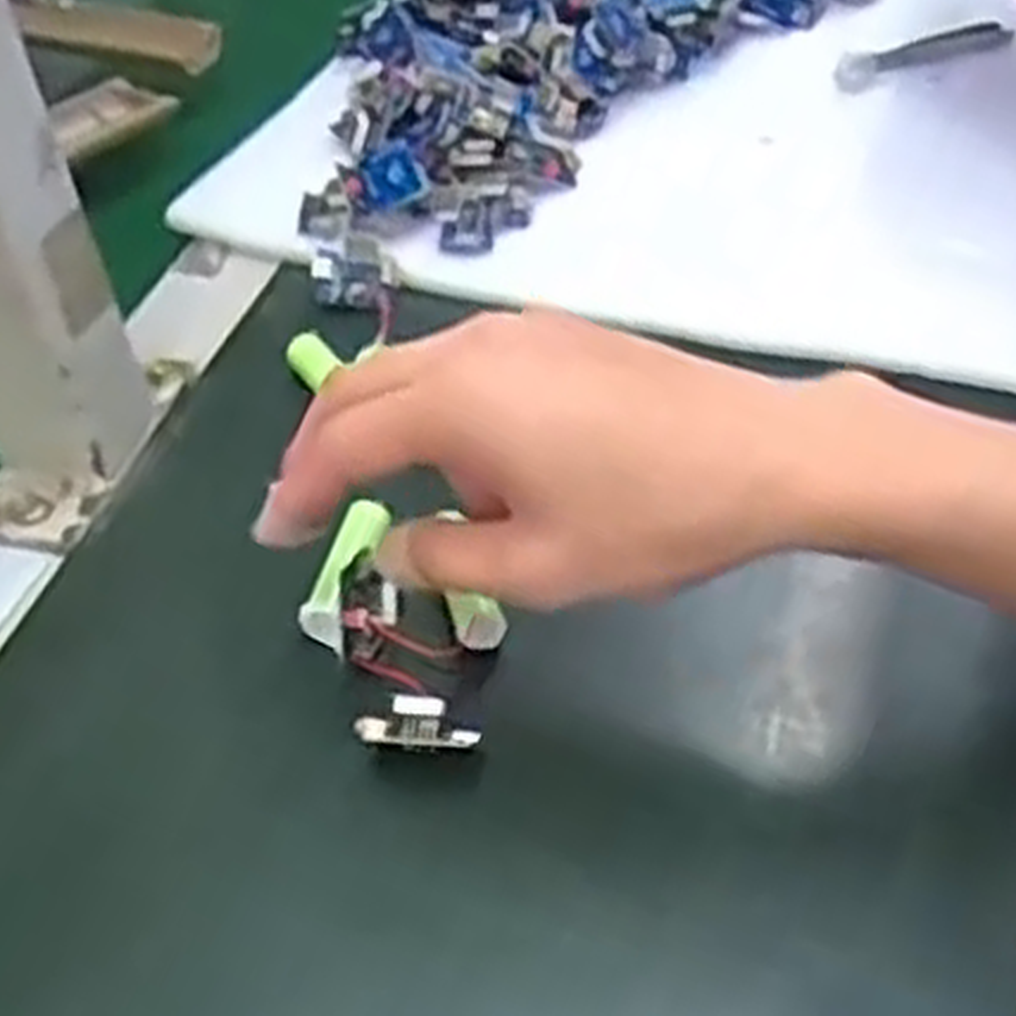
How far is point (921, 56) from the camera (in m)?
0.674
